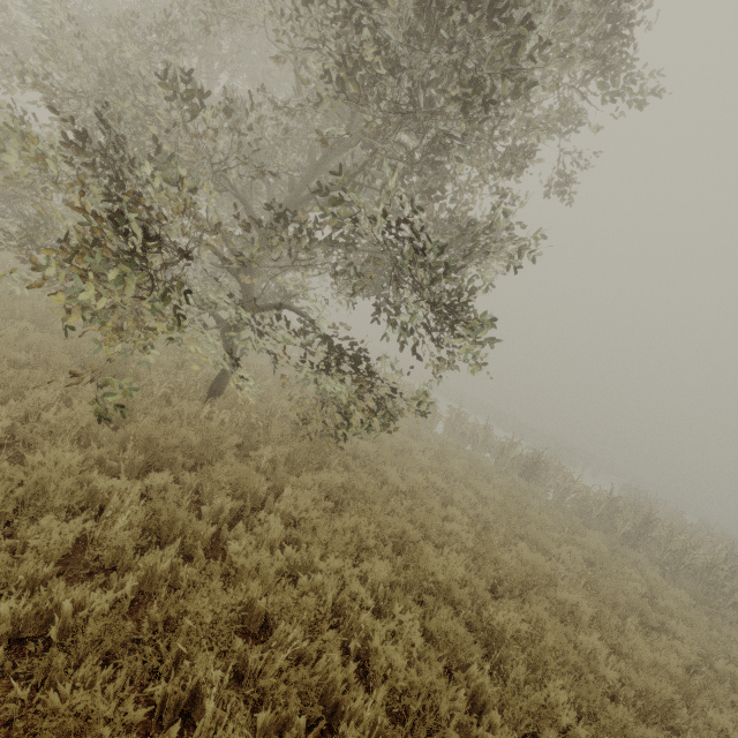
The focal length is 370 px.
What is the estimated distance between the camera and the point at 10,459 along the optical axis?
171 inches

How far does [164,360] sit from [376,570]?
262 inches

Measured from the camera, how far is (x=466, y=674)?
3928mm

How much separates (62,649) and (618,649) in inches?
299

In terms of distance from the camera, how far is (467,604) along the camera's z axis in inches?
206

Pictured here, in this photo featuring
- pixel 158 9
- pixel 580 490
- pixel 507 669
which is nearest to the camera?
pixel 507 669

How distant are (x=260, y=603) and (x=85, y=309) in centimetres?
332

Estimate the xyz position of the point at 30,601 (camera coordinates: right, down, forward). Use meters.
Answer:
(-2.54, 1.74, 2.77)

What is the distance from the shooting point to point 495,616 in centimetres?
469

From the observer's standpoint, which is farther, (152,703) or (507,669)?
(507,669)

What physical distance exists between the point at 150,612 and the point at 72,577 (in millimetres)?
1116

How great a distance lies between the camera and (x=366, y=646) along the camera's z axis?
13.0ft

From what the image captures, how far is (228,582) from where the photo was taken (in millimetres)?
4059

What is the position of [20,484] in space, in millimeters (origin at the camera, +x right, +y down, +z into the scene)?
(-3826, 1271, 4047)

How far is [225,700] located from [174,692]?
44cm

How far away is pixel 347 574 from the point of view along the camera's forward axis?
4.36 meters

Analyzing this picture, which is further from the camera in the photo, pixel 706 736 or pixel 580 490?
pixel 580 490

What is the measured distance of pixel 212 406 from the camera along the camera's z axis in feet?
24.2

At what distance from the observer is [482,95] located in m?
3.99

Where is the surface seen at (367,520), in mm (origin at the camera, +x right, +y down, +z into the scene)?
(-27, 2401, 5844)

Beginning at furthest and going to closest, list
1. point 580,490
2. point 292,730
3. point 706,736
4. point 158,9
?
point 580,490, point 158,9, point 706,736, point 292,730

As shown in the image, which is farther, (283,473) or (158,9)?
(158,9)
